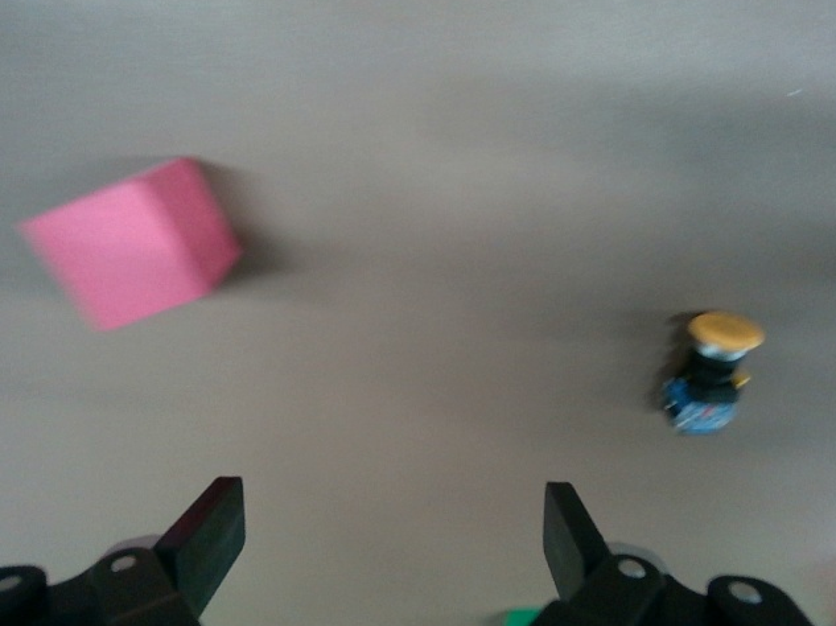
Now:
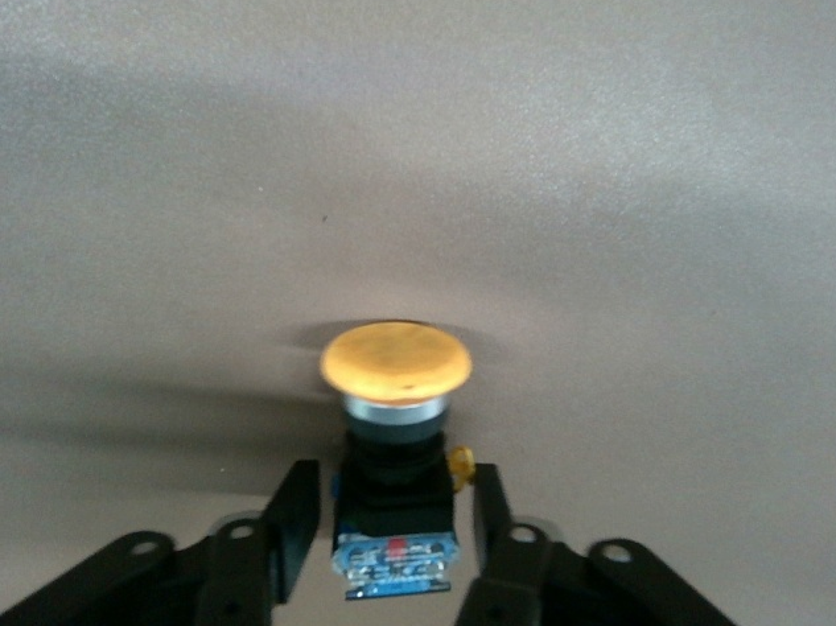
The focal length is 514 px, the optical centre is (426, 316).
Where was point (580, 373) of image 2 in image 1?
[778, 333]
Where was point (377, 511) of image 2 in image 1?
[703, 393]
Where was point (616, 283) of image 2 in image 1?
[803, 293]
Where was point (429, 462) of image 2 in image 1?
[724, 374]
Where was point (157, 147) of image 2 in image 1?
[620, 247]
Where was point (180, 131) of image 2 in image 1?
[631, 240]
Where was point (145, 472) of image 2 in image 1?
[576, 379]
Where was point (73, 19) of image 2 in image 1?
[603, 202]
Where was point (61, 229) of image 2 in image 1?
[574, 280]
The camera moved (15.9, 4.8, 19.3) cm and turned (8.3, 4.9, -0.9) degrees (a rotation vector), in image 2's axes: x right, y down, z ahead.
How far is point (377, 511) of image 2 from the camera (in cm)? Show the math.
Match in image 1: (703, 393)
Lens distortion: small
With the camera's turn undone = (703, 393) rotated by (-8.3, -4.9, 0.9) degrees = (655, 471)
Parallax in x = 655 - 377 = 278 px
Pixels from centre = 655 - 426 = 229 px
Depth = (focal length * move right - pixels from centre * move ahead) / parallax = (514 * 15.9 - 229 * 19.3) / 278 = (8172.6 - 4419.7) / 278 = 3752.9 / 278 = 13.5 cm
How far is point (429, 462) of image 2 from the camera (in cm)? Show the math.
Match in image 1: (724, 374)
Lens distortion: small
With the camera's turn undone = (724, 374) rotated by (-8.3, -4.9, 0.9) degrees = (673, 451)
Parallax in x = 673 - 429 = 244 px
Pixels from centre = 673 - 426 = 247 px
Depth = (focal length * move right - pixels from centre * move ahead) / parallax = (514 * 15.9 - 247 * 19.3) / 244 = (8172.6 - 4767.1) / 244 = 3405.5 / 244 = 14.0 cm
